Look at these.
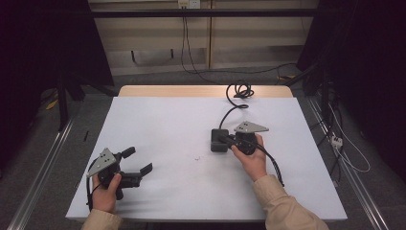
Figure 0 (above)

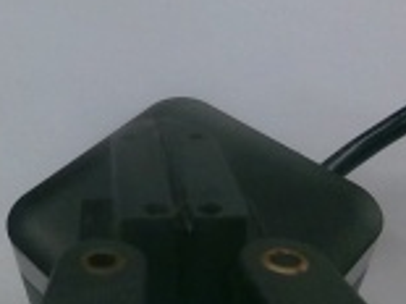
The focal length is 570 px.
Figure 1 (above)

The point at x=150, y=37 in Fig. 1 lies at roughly 26.3 cm from the camera.
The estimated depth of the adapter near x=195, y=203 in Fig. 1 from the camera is 8.4 cm.
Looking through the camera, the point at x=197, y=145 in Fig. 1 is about 10.1 cm away.
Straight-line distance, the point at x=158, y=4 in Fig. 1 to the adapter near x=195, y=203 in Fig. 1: 21.9 cm.
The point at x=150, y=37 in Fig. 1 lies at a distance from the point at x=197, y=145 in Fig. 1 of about 17.2 cm.
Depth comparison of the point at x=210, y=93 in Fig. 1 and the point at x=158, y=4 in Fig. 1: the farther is the point at x=158, y=4 in Fig. 1.
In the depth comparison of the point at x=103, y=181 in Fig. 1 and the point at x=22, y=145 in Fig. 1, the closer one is the point at x=103, y=181 in Fig. 1.
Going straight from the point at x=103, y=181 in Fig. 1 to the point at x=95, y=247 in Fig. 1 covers 2.9 cm.
